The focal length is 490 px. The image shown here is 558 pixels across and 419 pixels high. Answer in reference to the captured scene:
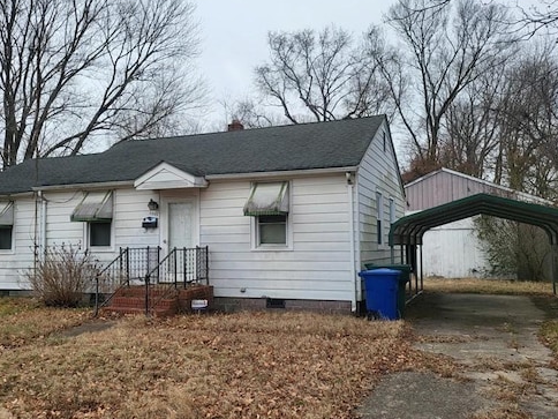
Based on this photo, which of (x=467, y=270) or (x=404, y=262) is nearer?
(x=404, y=262)

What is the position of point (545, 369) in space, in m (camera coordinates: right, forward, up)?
(3.30, 6.14, -1.98)

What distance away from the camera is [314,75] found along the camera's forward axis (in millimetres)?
34950

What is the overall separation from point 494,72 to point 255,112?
56.4 feet

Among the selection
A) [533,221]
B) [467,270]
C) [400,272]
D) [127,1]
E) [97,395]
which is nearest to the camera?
[97,395]

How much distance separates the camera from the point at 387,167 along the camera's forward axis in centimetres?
1428

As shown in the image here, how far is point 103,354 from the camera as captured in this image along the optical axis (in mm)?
6500

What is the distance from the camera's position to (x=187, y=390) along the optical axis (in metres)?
5.07

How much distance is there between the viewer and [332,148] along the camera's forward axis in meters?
11.1

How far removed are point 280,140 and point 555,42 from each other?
840 centimetres

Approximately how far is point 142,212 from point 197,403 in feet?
26.2

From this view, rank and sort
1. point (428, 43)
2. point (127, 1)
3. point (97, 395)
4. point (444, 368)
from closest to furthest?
point (97, 395) < point (444, 368) < point (127, 1) < point (428, 43)

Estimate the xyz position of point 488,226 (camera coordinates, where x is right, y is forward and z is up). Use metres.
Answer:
(8.06, 19.03, -0.66)

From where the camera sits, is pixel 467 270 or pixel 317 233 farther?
pixel 467 270

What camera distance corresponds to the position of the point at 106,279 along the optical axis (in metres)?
11.9

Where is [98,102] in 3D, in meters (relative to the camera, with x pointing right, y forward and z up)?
(-9.61, 25.74, 5.71)

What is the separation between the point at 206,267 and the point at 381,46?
26.6 metres

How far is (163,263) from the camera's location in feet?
38.1

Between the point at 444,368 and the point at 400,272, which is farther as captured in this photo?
the point at 400,272

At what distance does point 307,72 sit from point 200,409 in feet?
108

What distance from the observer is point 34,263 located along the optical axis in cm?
1320

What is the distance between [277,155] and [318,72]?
81.9 ft

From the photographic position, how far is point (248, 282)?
10966 mm
